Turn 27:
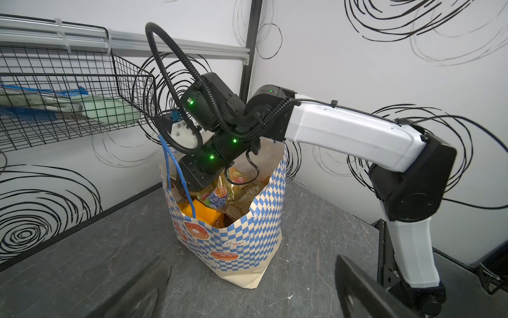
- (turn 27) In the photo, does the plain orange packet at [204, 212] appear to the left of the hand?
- Yes
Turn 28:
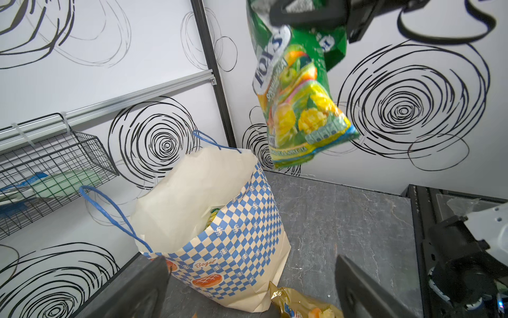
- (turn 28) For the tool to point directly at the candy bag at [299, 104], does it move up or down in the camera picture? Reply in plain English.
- Move up in the image.
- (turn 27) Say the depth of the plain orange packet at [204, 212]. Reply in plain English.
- It's 0.332 m away.
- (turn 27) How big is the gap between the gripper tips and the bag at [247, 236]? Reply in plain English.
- 0.219 m from the fingertips.
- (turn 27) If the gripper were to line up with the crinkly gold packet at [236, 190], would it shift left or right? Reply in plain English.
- The crinkly gold packet at [236, 190]? left.
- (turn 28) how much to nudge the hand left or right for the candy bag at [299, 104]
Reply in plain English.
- Roughly 0.050 m to the right for the candy bag at [299, 104].
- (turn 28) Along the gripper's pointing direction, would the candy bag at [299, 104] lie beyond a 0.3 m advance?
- No
